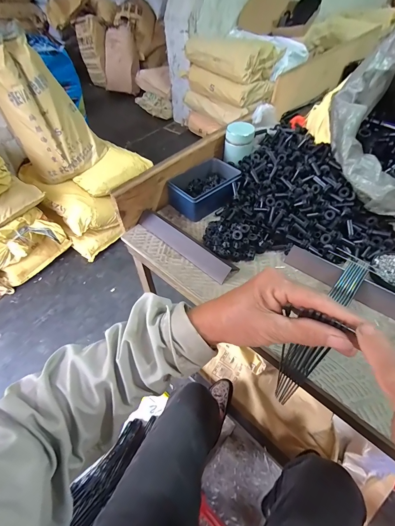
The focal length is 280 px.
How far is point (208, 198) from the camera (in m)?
0.596
